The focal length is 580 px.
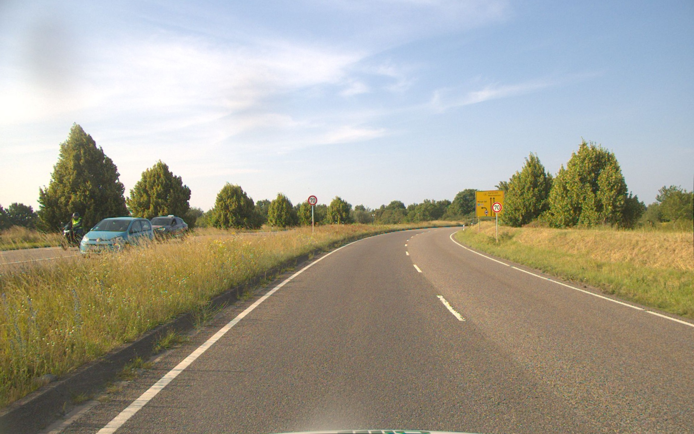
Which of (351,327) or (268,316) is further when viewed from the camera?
(268,316)

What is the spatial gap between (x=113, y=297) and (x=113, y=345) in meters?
1.86

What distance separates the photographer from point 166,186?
66368mm

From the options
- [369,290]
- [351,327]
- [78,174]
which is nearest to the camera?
[351,327]

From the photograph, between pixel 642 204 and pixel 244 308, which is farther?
pixel 642 204

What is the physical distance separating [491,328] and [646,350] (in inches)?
81.4

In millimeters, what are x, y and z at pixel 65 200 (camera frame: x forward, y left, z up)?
(49396, 24299, 1087)

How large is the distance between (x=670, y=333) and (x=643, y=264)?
8.27 m

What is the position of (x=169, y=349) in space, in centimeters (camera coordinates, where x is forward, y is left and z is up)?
(693, 218, -154)

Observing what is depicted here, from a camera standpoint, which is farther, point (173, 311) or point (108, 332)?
point (173, 311)

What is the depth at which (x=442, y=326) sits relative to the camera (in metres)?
8.81

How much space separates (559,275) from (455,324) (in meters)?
10.4

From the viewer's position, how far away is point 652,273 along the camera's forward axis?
14704 mm

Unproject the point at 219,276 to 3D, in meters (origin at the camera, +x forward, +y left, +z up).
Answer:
(11.79, 2.69, -1.21)

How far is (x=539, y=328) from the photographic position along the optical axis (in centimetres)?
874

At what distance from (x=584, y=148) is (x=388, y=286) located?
23168 mm

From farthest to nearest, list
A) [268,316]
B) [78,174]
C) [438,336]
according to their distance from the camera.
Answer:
[78,174] > [268,316] > [438,336]

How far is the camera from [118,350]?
619 centimetres

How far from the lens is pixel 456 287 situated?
14135mm

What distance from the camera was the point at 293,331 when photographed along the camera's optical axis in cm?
826

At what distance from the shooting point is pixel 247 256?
17.0 meters

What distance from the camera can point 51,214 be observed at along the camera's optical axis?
162 ft

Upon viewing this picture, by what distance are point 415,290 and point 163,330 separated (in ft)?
22.8
